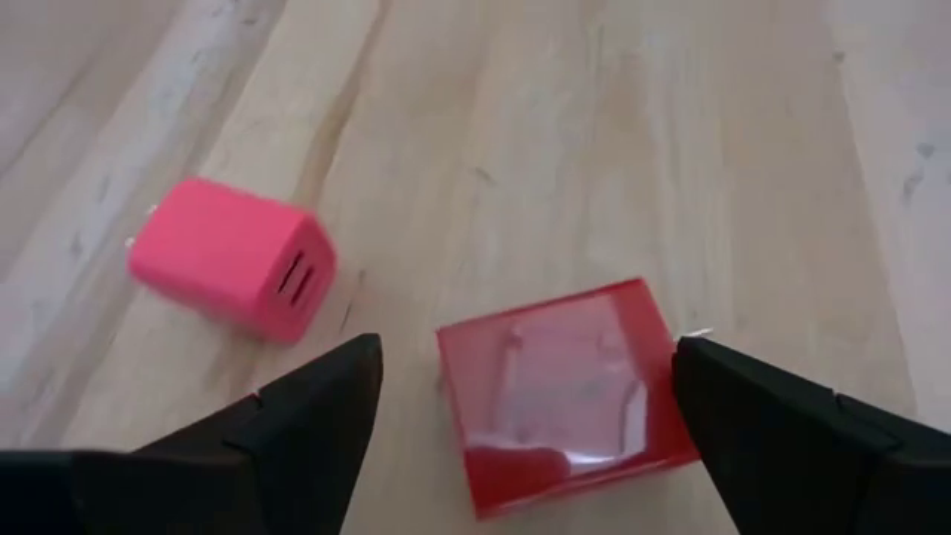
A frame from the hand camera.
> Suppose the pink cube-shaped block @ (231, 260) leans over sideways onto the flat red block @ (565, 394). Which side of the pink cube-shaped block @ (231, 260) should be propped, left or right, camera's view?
right
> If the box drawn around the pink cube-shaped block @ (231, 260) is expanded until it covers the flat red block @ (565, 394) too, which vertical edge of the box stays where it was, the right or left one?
left
